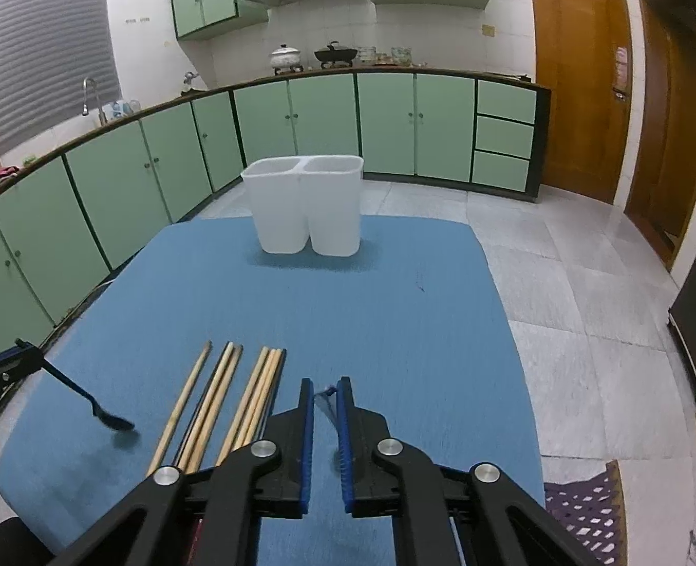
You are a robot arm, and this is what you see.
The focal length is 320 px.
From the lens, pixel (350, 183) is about 36.3 centimeters away.
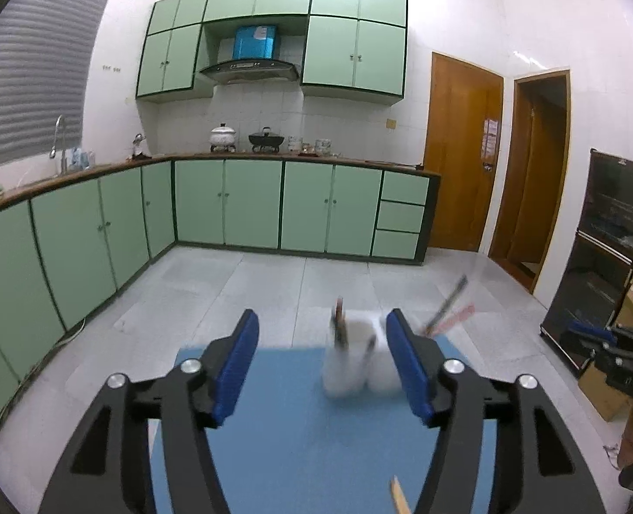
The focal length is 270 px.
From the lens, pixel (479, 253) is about 268.1 centimeters away.
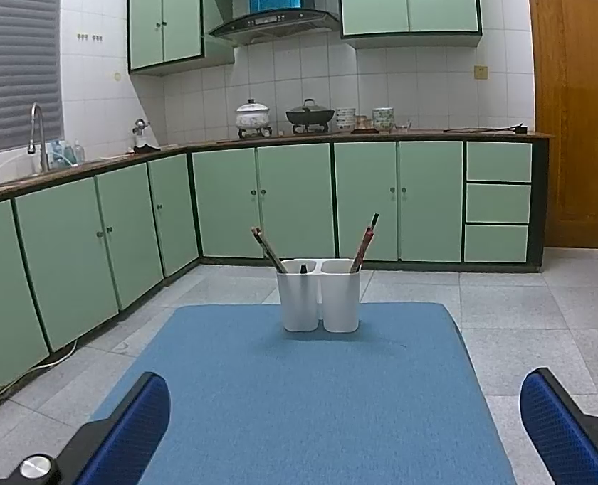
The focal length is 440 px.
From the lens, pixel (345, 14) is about 229.0 centimeters away.
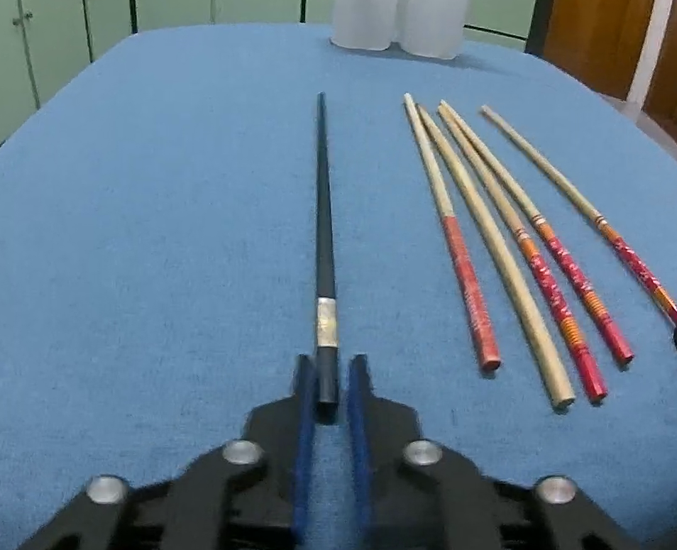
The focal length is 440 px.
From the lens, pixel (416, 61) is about 40.7 centimeters away.
